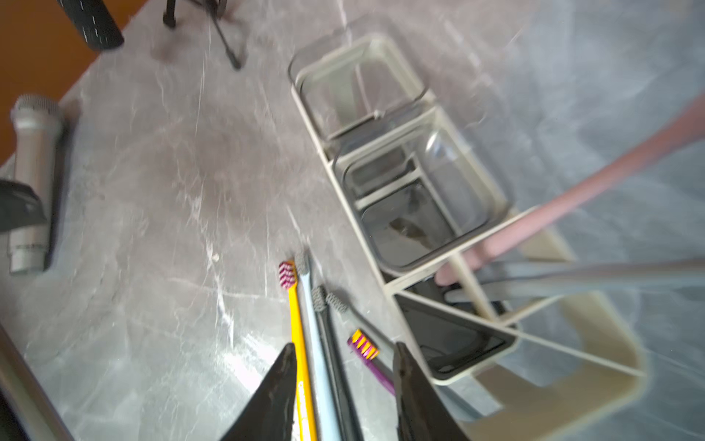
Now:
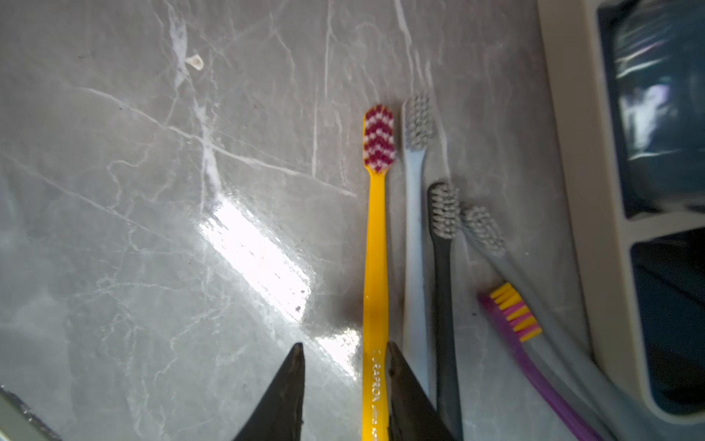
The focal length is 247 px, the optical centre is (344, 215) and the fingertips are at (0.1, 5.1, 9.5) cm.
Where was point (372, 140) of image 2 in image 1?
[282, 275]
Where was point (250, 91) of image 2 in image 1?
[238, 264]
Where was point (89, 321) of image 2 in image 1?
[154, 405]
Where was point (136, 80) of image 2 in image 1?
[191, 270]
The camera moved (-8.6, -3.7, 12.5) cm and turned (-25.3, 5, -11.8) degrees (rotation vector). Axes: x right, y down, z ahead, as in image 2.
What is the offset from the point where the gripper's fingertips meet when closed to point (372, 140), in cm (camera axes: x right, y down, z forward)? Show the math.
In image 1: (282, 275)
Lens distortion: small
Corrected for the turn = (282, 275) rotated by (25.3, -5, 11.8) degrees = (258, 148)
Disparity in x = 258 − 372 = -114 px
Pixels from centre = 258 − 344 = -86 px
Depth = (focal length × move right − pixels from centre × move ahead) / disparity = (247 × (-8.6) − (-86) × 12.5) / (-114) = (-2124.2 − (-1075)) / (-114) = -1049.2 / (-114) = 9.2 cm
Right of the camera ≈ 1.0 cm
Down from the camera ≈ -2.6 cm
From the fingertips = (right, down, depth) − fingertips = (1.0, -2.6, 9.2) − (0.1, 5.1, 9.5) = (0.9, -7.7, -0.3) cm
Would closing now pinch that exact spot? no
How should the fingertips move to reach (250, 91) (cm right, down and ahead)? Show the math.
In image 1: (238, 264)
Lens distortion: small
Corrected for the turn = (238, 264) rotated by (25.3, -5, 11.8) degrees = (211, 126)
Disparity in x = 211 − 250 = -39 px
Pixels from centre = 211 − 344 = -133 px
Depth = (focal length × move right − pixels from centre × move ahead) / disparity = (247 × (-8.6) − (-133) × 12.5) / (-39) = (-2124.2 − (-1662.5)) / (-39) = -461.7 / (-39) = 11.8 cm
Right of the camera ≈ -4.5 cm
Down from the camera ≈ -5.5 cm
From the fingertips = (right, down, depth) − fingertips = (-4.5, -5.5, 11.8) − (0.1, 5.1, 9.5) = (-4.6, -10.6, 2.3) cm
Would closing now pinch that exact spot? no
